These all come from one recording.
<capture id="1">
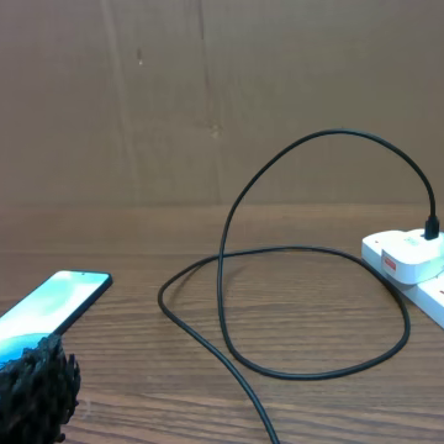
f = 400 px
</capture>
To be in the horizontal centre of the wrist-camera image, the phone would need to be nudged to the right.
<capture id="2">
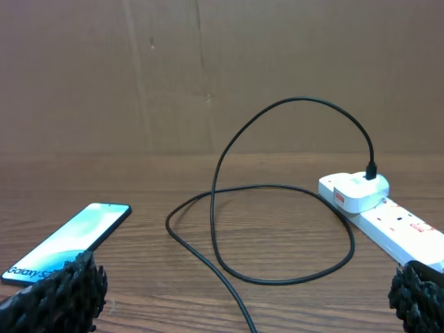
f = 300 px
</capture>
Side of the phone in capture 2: left.
